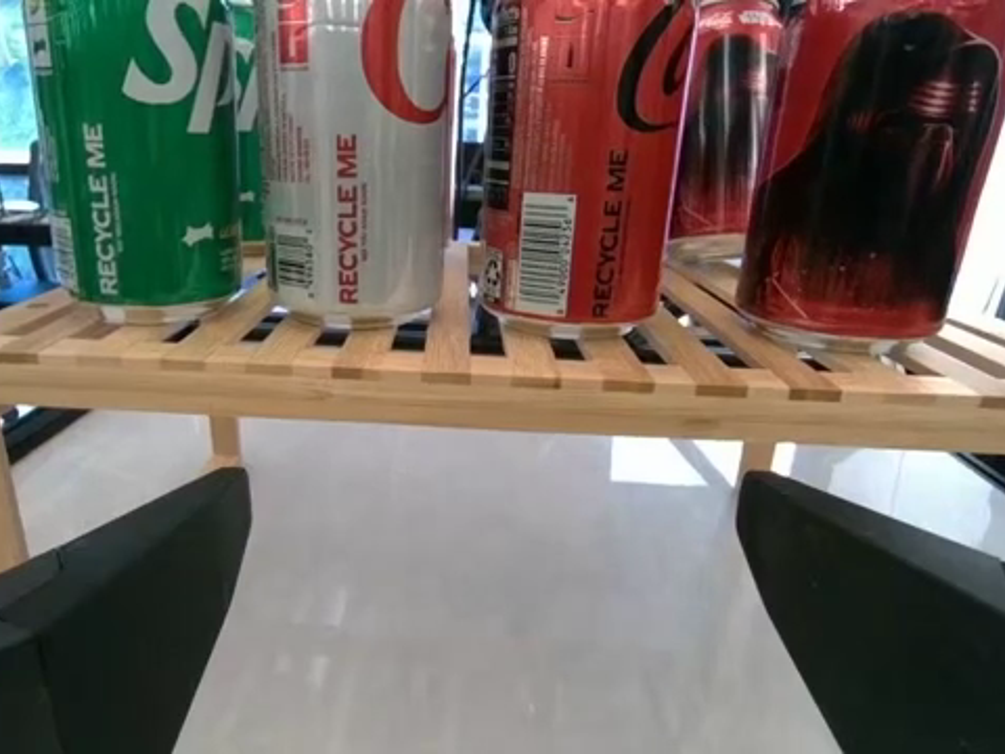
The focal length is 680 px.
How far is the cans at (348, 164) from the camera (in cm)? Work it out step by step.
True size ~ 6.4 cm
Opposite edges: (264, 164), (451, 164)
Apparent size = 451 - 264 = 187 px
Depth = focal length * true size / apparent size = 680 * 6.4 / 187 = 23.3 cm
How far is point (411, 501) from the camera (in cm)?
47.7
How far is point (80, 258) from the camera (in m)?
0.228
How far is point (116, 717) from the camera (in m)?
0.071
